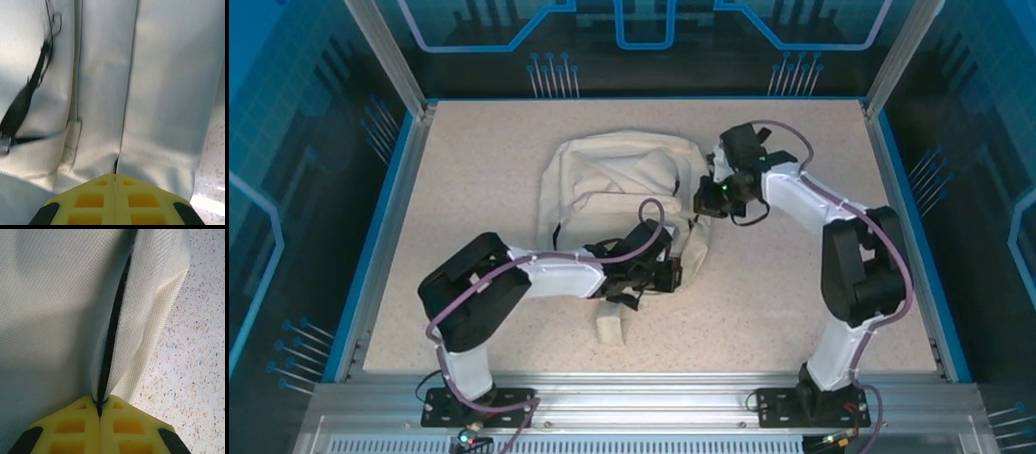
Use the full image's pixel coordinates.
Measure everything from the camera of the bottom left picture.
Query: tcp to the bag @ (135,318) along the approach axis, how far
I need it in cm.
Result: 1.5
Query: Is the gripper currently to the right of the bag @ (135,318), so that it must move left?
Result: no
